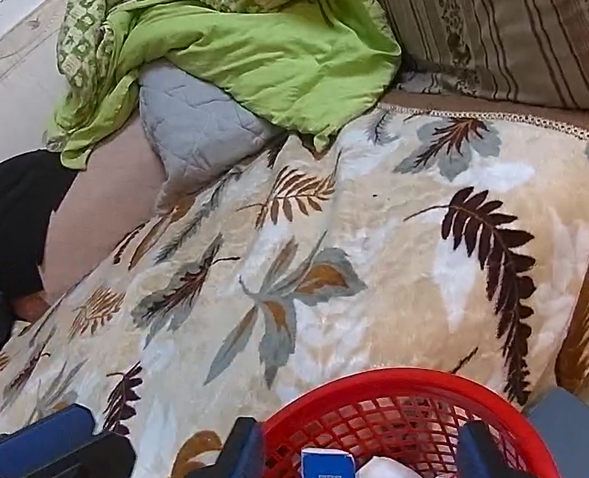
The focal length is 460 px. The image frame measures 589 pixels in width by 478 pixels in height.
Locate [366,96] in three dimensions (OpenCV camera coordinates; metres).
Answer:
(0.105, -0.221, 0.679)

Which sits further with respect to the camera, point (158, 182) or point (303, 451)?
point (158, 182)

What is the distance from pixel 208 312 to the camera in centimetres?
44.2

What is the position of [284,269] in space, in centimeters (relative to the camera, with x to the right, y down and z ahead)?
(-0.9, 2.9, 42.5)

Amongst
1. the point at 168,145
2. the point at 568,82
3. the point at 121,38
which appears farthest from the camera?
the point at 121,38

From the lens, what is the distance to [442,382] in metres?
0.23

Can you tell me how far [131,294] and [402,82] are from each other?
52.5 cm

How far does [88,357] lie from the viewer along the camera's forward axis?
542 millimetres

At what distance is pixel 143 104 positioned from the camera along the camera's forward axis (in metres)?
0.87

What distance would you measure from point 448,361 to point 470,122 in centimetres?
28.9

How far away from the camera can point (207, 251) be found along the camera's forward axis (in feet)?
1.90

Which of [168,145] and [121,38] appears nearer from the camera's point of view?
[168,145]

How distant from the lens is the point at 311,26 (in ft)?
2.50

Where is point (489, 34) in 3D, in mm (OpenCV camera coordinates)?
(213, -245, 459)

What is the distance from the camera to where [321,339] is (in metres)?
0.33

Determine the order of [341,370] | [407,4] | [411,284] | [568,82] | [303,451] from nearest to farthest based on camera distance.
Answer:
[303,451]
[341,370]
[411,284]
[568,82]
[407,4]

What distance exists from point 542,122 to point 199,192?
58.4 centimetres

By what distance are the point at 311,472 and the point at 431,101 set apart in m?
0.51

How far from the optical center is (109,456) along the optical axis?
13.8 centimetres

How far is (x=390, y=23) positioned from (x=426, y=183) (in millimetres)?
400

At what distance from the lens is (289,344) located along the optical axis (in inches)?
13.42

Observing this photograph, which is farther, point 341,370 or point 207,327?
point 207,327

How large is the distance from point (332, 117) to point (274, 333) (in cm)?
39.7
